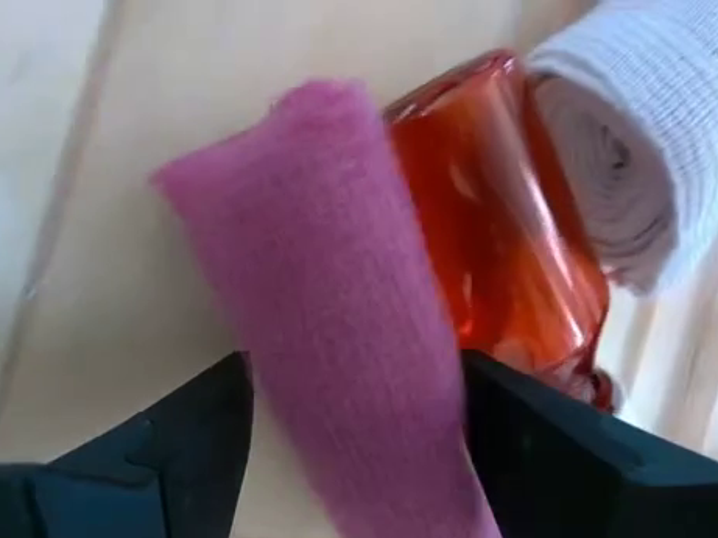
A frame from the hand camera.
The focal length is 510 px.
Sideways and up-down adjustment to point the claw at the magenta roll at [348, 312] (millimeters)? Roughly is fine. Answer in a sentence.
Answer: The lateral and vertical move bringing the gripper in line with the magenta roll at [348, 312] is 4 millimetres left and 23 millimetres up.
